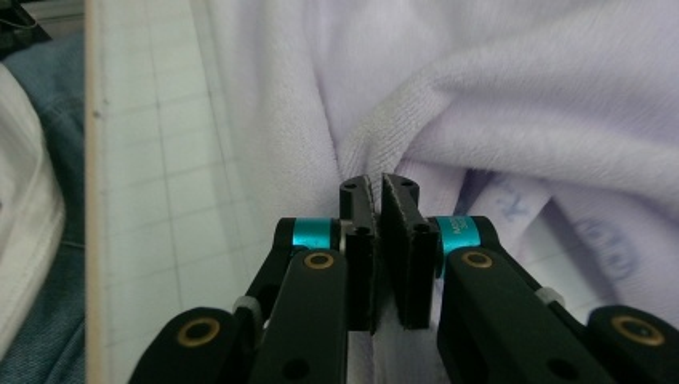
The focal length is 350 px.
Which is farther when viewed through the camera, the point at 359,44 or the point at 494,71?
the point at 359,44

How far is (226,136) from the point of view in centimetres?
15.0

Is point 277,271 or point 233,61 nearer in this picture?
point 277,271

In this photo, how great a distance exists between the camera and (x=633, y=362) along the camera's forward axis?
5.0 cm

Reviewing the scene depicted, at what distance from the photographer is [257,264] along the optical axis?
12.5cm

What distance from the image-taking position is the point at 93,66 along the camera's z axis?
166 mm

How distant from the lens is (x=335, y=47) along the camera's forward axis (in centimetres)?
17.2

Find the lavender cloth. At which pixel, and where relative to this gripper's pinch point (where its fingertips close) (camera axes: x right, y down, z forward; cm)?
(513, 120), offset (5.0, -3.0, 0.4)

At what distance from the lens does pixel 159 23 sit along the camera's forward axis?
181mm

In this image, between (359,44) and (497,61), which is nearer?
(497,61)

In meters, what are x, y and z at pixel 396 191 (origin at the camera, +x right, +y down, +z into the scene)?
(0.015, 0.000, 0.094)

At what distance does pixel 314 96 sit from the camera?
0.471ft

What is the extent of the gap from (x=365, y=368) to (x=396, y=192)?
0.047m

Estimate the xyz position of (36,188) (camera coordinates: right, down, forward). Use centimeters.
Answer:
(-19.0, -0.2, 21.6)

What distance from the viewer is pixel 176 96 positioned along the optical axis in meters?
0.159

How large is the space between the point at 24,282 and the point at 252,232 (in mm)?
161

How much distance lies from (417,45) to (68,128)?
0.840 feet

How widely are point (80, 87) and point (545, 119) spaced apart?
31.8 cm
